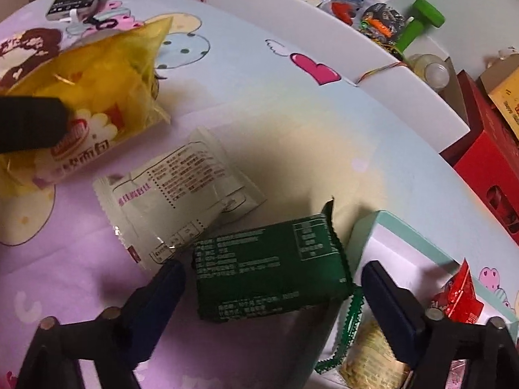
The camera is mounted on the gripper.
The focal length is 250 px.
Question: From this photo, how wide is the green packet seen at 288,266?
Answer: About 4.2 centimeters.

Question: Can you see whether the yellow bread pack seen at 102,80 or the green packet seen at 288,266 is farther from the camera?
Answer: The green packet is the more distant one.

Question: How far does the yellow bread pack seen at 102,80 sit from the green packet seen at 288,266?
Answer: Around 11.3 centimeters, point to point.

